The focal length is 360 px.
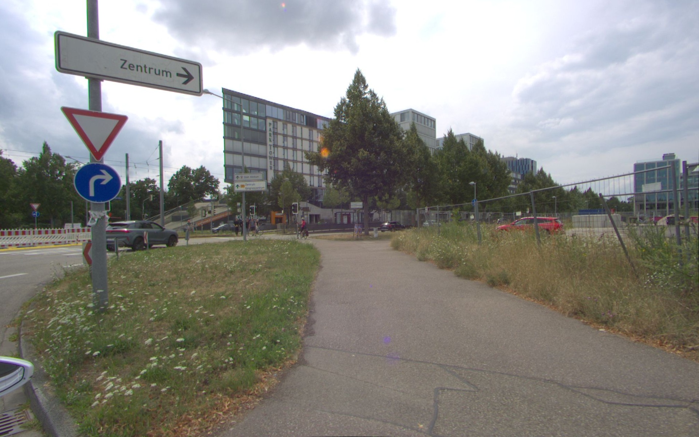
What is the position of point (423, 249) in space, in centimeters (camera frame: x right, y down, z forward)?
(271, 87, 1327)

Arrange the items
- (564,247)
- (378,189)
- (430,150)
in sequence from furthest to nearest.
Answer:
(430,150), (378,189), (564,247)

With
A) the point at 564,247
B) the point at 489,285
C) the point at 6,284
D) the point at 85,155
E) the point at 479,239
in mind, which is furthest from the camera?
the point at 479,239

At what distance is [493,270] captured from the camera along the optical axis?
7.84 m

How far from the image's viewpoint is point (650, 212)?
525cm

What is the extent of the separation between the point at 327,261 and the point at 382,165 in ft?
57.7

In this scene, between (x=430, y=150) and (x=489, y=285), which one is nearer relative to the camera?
(x=489, y=285)

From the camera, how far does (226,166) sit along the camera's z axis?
76604 millimetres

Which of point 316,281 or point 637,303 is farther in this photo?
point 316,281

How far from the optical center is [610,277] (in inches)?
212

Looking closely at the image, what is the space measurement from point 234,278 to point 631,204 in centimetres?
775

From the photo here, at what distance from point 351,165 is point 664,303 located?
2706cm

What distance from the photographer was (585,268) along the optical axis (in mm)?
6160

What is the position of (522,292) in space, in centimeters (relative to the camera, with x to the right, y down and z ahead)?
(313, 118, 646)

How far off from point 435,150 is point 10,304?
48376 millimetres

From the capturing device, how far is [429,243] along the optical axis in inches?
525

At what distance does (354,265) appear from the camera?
1189cm

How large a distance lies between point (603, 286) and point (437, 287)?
2.94 meters

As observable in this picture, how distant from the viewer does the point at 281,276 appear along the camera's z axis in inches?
317

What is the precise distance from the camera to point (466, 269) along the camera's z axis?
332 inches

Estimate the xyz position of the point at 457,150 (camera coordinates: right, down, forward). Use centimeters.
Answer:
(1429, -953, 4771)

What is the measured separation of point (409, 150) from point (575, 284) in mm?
26973
